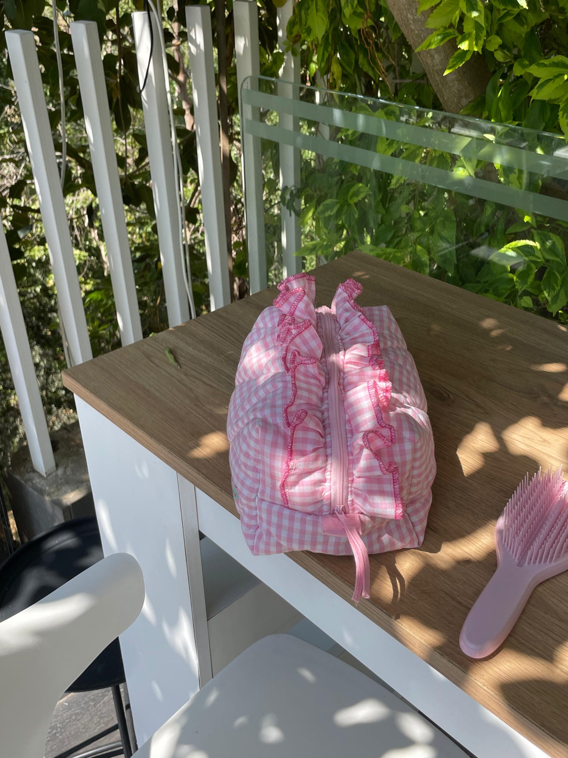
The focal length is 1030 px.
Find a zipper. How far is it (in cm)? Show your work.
Location: (335, 412)
Endpoints: (328, 308), (341, 512)
Size in pixels = sqrt((341 - 328)^2 + (512 - 308)^2) = 204 px
Actual size ≈ 13.8 cm
Distance = focal length * actual size / size in pixels = 1030 * 13.8 / 204 = 69.7 cm
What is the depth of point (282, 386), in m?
0.71
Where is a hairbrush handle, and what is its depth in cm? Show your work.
Location: (497, 609)
Endpoints: (468, 655), (523, 566)
Size in pixels = sqrt((523 - 468)^2 + (655 - 566)^2) = 105 px
Actual size ≈ 6.4 cm
Distance = focal length * actual size / size in pixels = 1030 * 6.4 / 105 = 62.8 cm
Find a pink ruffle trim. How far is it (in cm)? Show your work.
Location: (295, 360)
Endpoints: (288, 503), (295, 273)
Size in pixels = sqrt((295 - 288)^2 + (503 - 273)^2) = 230 px
Actual size ≈ 16.6 cm
Distance = focal length * actual size / size in pixels = 1030 * 16.6 / 230 = 74.3 cm
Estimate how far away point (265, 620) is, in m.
0.90
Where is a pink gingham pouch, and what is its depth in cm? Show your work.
Location: (329, 430)
Endpoints: (311, 276), (354, 599)
Size in pixels = sqrt((354 - 311)^2 + (599 - 276)^2) = 326 px
Actual size ≈ 21.6 cm
Distance = focal length * actual size / size in pixels = 1030 * 21.6 / 326 = 68.2 cm
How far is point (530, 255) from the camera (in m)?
0.99
